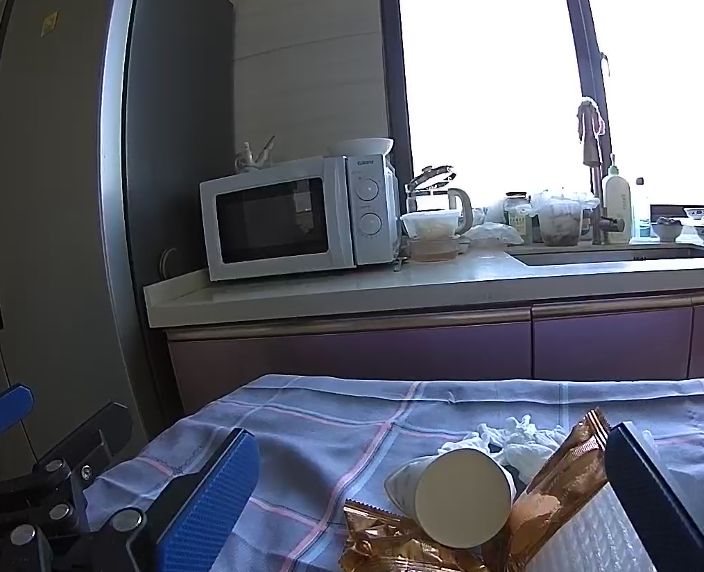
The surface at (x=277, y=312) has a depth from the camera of 0.763 m.
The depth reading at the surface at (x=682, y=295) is 0.618 m.
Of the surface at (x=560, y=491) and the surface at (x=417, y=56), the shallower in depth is the surface at (x=560, y=491).
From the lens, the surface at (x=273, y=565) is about 0.230 m away.
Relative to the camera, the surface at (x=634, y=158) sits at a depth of 1.184 m.
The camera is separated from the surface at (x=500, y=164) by 1.262 m.
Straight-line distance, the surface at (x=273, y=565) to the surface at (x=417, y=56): 1.418 m.
